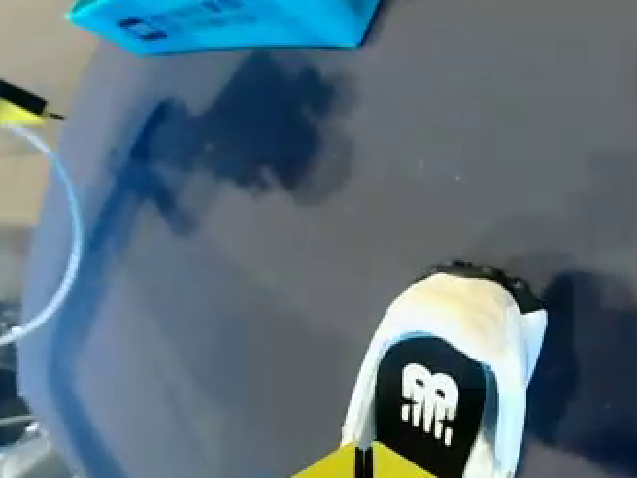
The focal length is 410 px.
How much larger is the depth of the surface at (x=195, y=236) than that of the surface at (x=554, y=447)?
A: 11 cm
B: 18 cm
B

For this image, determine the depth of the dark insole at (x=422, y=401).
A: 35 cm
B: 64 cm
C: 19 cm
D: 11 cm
C

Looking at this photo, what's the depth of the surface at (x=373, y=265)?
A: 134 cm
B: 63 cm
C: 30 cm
C

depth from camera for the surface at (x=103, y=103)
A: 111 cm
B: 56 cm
B

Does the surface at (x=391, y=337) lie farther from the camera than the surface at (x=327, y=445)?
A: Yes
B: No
B

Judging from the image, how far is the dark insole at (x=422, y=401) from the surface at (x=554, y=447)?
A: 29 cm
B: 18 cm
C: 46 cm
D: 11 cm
D

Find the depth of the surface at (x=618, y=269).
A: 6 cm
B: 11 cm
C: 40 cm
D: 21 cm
D

